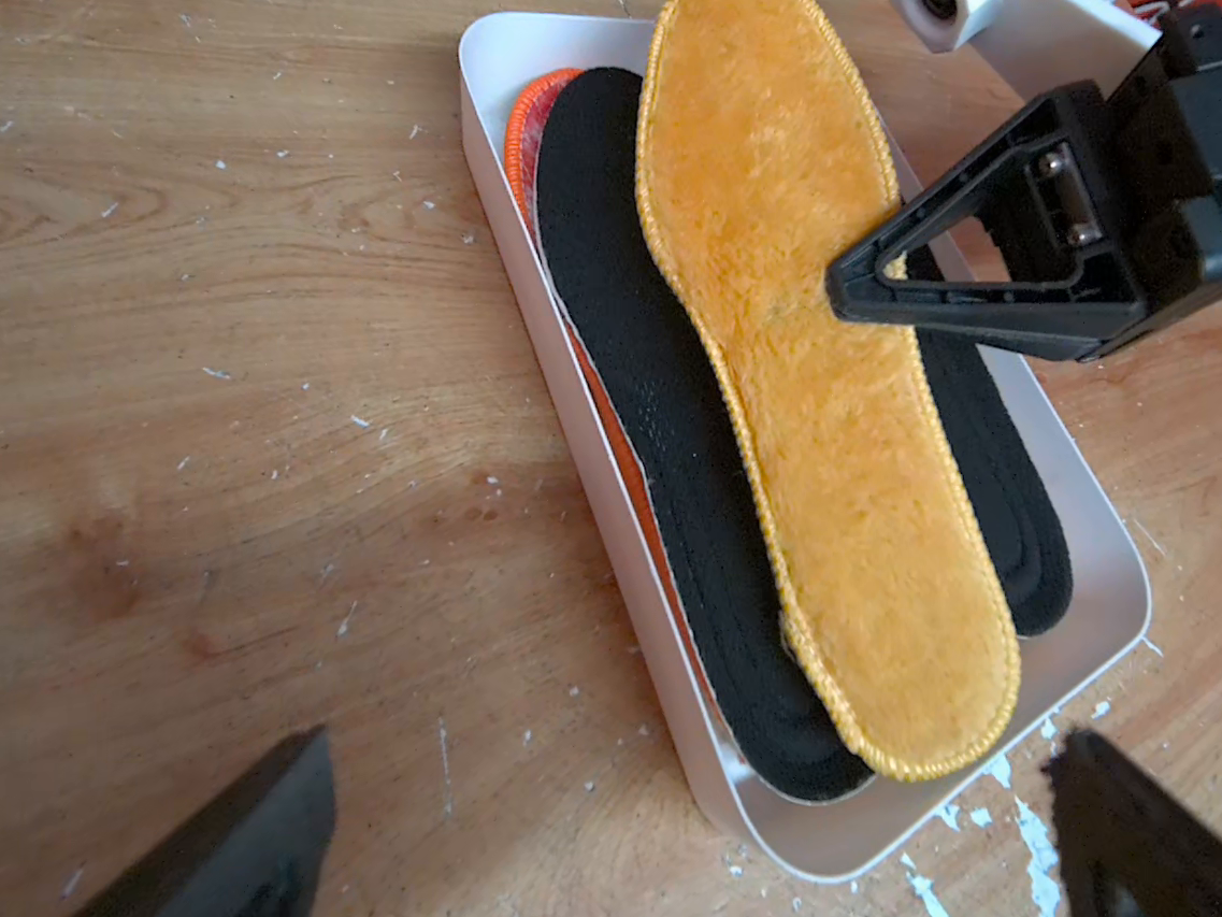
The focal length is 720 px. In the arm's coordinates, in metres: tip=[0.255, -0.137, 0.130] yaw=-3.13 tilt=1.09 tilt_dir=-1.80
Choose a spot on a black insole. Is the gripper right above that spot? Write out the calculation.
Black insole: pixel (626, 311)
Going straight down, the gripper lands at: (500, 809)
Error right in the image ≈ 0.015 m
Error up in the image ≈ 0.126 m
Image right, in the arm's axes = (cos(yaw), sin(yaw)) = (cos(-3.13), sin(-3.13)) = (-1.000, -0.012)
Image up, in the arm's axes = (-sin(yaw), cos(yaw)) = (0.012, -1.000)
Move = error right × image right + error up × image up = 0.015 × (-1.000, -0.012) + 0.126 × (0.012, -1.000) = (-0.013, -0.126) m
Goal = tip + move = (0.255, -0.137) + (-0.013, -0.126) = (0.242, -0.263) m
Distance to move = √((-0.013)² + (-0.126)²) = 0.127 m
Lined up (within 0.02 m)? 0.127 ≥ 0.02, so no
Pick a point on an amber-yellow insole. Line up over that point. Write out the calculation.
Amber-yellow insole: pixel (762, 141)
Going straight down, the gripper lands at: (500, 809)
Error right in the image ≈ 0.045 m
Error up in the image ≈ 0.169 m
Image right, in the arm's axes = (cos(yaw), sin(yaw)) = (cos(-3.13), sin(-3.13)) = (-1.000, -0.012)
Image up, in the arm's axes = (-sin(yaw), cos(yaw)) = (0.012, -1.000)
Move = error right × image right + error up × image up = 0.045 × (-1.000, -0.012) + 0.169 × (0.012, -1.000) = (-0.043, -0.170) m
Goal = tip + move = (0.255, -0.137) + (-0.043, -0.170) = (0.212, -0.307) m
Distance to move = √((-0.043)² + (-0.170)²) = 0.175 m
Lined up before moving (within 0.02 m)? 0.175 ≥ 0.02, so no
